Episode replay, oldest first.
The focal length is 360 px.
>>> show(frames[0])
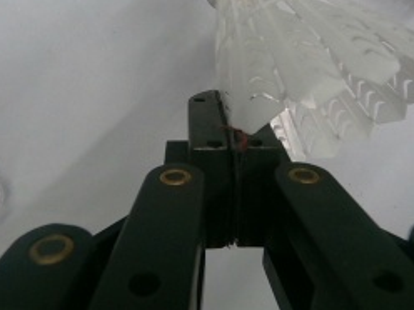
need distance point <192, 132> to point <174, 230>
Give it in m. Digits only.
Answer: 0.034
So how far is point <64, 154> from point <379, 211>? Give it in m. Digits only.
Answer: 0.127
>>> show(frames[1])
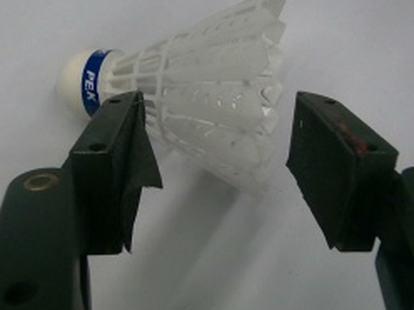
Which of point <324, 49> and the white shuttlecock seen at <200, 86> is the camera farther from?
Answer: point <324, 49>
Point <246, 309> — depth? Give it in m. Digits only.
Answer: 0.133
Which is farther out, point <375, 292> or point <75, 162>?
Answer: point <375, 292>
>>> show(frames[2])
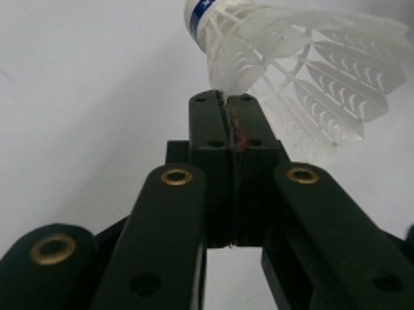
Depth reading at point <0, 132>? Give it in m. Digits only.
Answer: 0.188
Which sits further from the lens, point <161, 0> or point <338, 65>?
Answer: point <161, 0>
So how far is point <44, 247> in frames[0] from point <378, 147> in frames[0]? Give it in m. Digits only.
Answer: 0.137
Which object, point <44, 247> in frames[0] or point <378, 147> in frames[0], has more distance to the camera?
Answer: point <378, 147> in frames[0]
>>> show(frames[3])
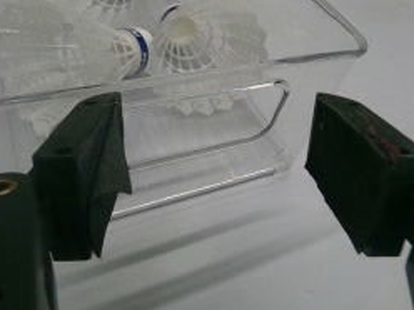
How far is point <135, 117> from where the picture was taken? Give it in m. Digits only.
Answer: 0.103
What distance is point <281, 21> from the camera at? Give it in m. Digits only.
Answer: 0.185
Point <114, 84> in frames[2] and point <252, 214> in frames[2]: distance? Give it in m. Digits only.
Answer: 0.152
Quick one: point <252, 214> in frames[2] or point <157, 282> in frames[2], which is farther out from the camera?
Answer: point <252, 214> in frames[2]
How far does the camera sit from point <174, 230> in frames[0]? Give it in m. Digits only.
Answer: 0.064
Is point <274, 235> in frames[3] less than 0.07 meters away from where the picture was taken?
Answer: No
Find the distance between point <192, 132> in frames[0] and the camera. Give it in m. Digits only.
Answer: 0.092
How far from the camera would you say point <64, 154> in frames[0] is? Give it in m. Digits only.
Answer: 0.133
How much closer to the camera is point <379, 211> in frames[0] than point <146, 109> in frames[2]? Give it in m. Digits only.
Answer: 0.059
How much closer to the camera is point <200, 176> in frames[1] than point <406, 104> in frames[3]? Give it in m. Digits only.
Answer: 0.116
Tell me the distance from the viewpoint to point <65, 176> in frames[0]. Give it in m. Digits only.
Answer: 0.133
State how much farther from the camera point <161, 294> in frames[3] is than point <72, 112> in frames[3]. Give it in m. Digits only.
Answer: 0.045
